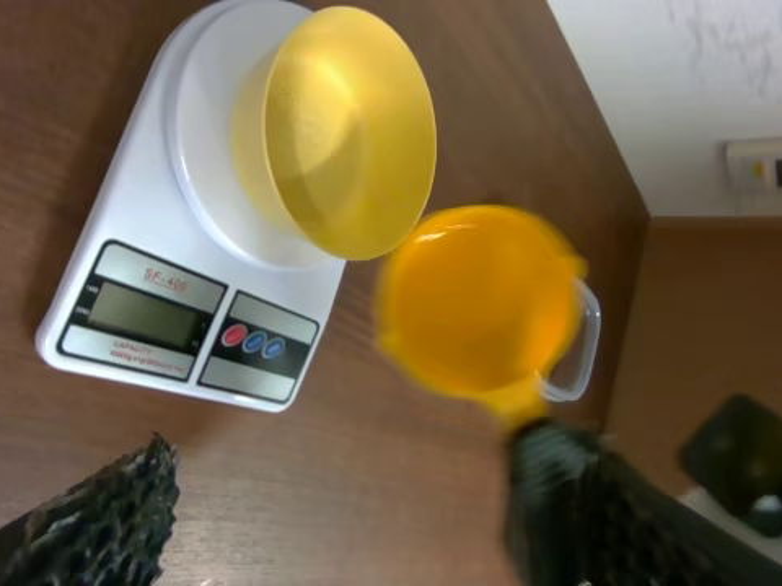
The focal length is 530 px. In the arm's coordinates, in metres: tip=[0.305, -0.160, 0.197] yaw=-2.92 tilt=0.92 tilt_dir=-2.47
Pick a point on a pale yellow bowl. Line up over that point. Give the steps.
Pale yellow bowl: pixel (334, 131)
Going straight down, the gripper lands at: (17, 335)
Offset right in the image ~ 0.149 m
Offset up in the image ~ 0.105 m
Image right, in the arm's axes = (cos(yaw), sin(yaw)) = (cos(-2.92), sin(-2.92)) = (-0.976, -0.220)
Image up, in the arm's axes = (-sin(yaw), cos(yaw)) = (0.220, -0.976)
Move = offset right * image right + offset up * image up = 0.149 * (-0.976, -0.220) + 0.105 * (0.220, -0.976) = (-0.122, -0.135) m
Target = tip + move = (0.305, -0.160) + (-0.122, -0.135) = (0.183, -0.295) m
Distance to move = sqrt((-0.122)**2 + (-0.135)**2) = 0.182 m
Lined up before the move (within 0.02 m)? 0.182 >= 0.02, so no
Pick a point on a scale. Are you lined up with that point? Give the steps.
Scale: pixel (196, 295)
Going straight down, the gripper lands at: (17, 335)
Offset right in the image ~ 0.075 m
Offset up in the image ~ 0.014 m
Image right, in the arm's axes = (cos(yaw), sin(yaw)) = (cos(-2.92), sin(-2.92)) = (-0.976, -0.220)
Image up, in the arm's axes = (-sin(yaw), cos(yaw)) = (0.220, -0.976)
Move = offset right * image right + offset up * image up = 0.075 * (-0.976, -0.220) + 0.014 * (0.220, -0.976) = (-0.070, -0.030) m
Target = tip + move = (0.305, -0.160) + (-0.070, -0.030) = (0.235, -0.190) m
Distance to move = sqrt((-0.070)**2 + (-0.030)**2) = 0.076 m
Lined up (within 0.02 m)? 0.076 >= 0.02, so no
